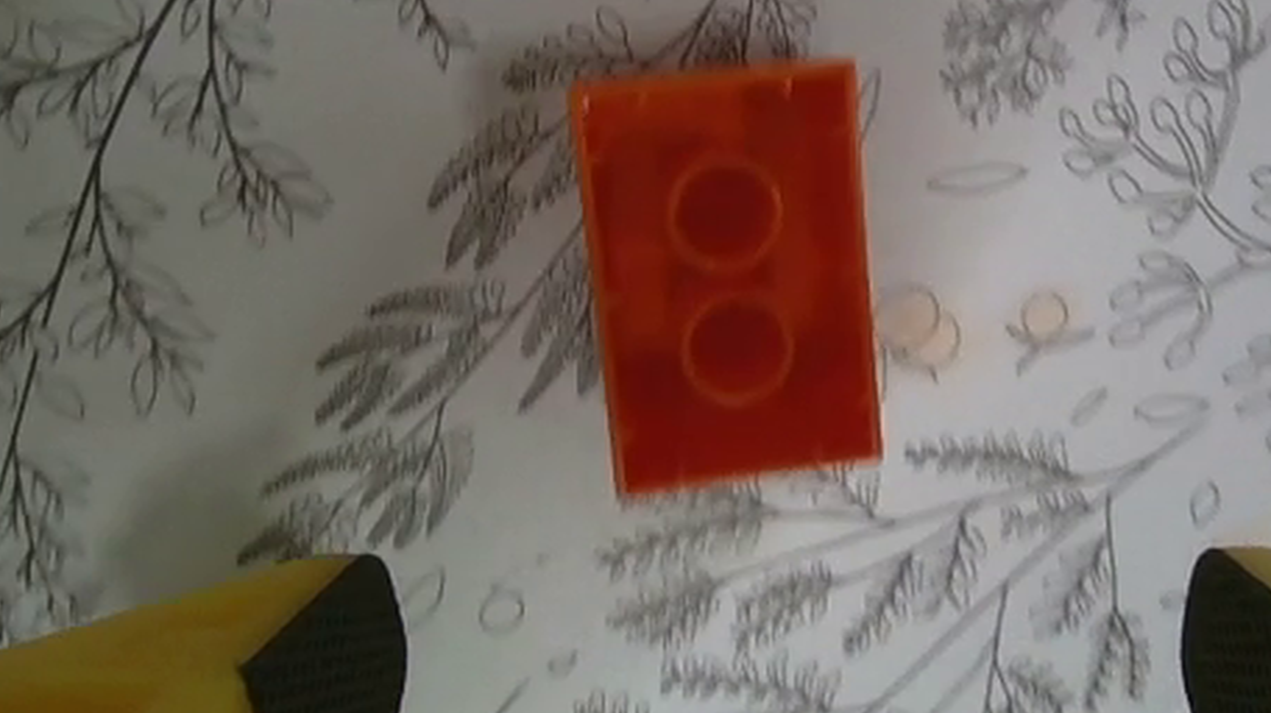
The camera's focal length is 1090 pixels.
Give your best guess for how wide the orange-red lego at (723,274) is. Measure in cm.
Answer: approximately 3.1 cm
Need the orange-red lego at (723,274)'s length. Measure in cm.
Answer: approximately 4.7 cm
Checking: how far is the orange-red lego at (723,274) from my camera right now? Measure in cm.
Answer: approximately 12.3 cm
